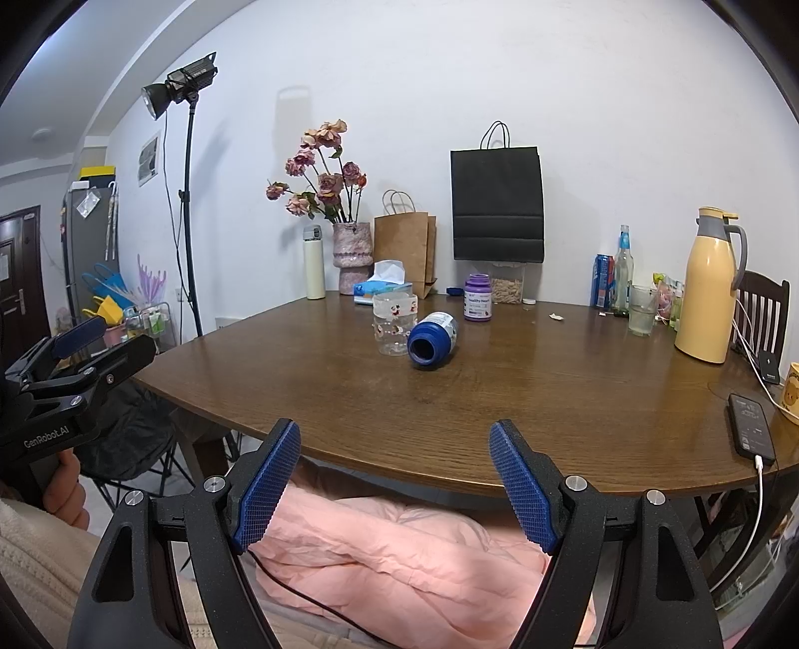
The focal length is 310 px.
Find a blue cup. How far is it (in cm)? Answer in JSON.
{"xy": [433, 341], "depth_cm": 40.4}
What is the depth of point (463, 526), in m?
0.245
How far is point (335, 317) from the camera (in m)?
0.722
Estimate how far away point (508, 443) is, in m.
0.095
